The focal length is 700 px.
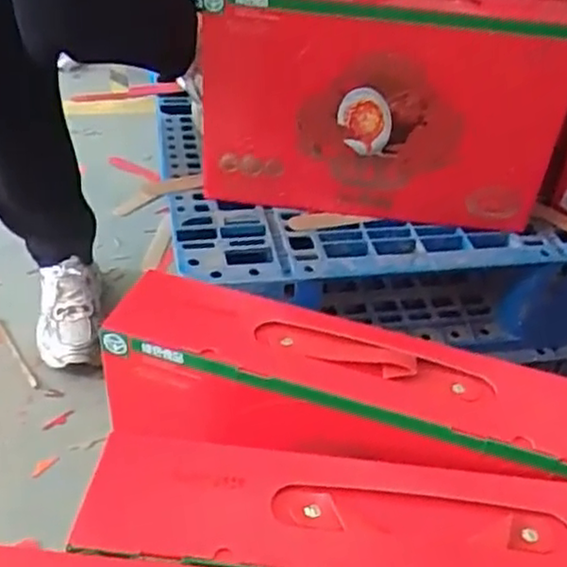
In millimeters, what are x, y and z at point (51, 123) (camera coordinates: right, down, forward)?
(-339, -234, 1027)

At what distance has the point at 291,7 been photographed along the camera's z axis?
748 millimetres

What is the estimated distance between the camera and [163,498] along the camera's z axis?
1.422 ft

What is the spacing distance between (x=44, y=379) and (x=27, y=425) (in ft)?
0.332

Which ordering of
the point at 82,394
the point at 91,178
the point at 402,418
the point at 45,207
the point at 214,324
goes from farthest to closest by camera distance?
1. the point at 91,178
2. the point at 45,207
3. the point at 82,394
4. the point at 214,324
5. the point at 402,418

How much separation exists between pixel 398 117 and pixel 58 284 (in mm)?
603

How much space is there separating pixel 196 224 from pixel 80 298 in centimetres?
31.4

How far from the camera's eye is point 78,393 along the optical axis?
1.057m

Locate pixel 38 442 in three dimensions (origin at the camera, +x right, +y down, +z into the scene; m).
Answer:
(-0.343, 0.223, 0.974)

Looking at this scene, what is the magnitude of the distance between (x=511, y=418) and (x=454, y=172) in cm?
43.0

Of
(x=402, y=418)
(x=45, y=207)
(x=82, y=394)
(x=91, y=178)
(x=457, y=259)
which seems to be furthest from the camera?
(x=91, y=178)

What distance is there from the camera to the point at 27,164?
1.115 m

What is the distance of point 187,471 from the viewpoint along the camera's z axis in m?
0.449

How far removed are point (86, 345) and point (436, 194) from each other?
0.569 m

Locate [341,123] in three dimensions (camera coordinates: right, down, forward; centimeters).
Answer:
(6.7, -18.8, 81.8)

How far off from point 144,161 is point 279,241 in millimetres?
801

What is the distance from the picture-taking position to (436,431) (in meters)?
0.497

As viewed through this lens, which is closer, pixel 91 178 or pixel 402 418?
pixel 402 418

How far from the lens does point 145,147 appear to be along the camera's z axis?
1548mm

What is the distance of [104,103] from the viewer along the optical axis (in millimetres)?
1767

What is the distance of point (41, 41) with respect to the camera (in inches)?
33.62

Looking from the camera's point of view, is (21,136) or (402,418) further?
(21,136)

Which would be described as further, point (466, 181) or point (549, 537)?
point (466, 181)
